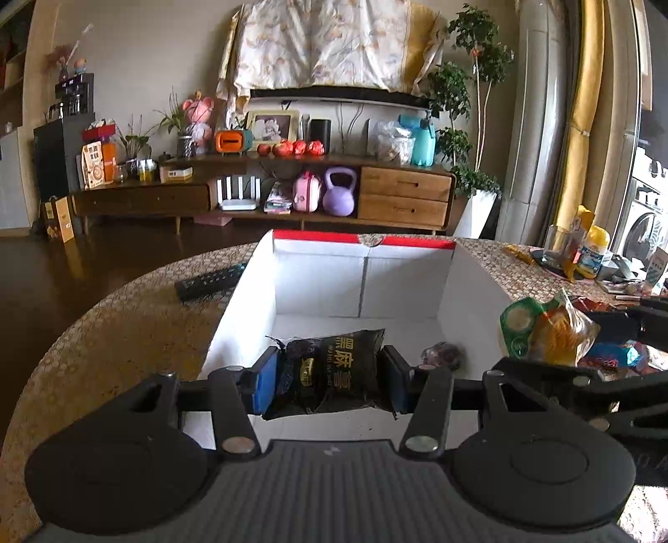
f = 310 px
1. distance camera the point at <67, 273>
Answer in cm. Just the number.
130
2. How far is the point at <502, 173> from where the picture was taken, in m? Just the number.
1.62
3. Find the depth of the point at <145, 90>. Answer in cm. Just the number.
155
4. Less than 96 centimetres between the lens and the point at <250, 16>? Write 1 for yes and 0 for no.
0
